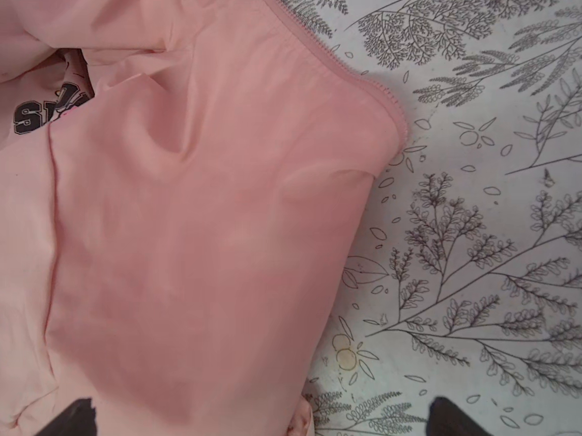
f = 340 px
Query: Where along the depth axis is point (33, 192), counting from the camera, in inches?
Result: 7.6in
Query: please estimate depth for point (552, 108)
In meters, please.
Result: 0.179m
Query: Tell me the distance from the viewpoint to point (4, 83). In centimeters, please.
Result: 32.8cm
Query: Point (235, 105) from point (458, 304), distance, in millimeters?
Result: 179mm
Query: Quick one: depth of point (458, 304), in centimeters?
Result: 17.1cm
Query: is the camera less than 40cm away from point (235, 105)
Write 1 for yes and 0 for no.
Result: 1
